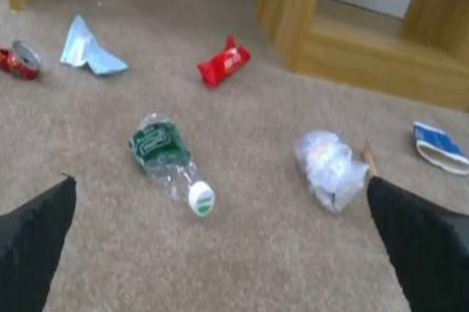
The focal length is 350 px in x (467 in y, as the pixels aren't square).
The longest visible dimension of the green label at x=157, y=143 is 8 cm.
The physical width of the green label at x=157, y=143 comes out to 6 cm.
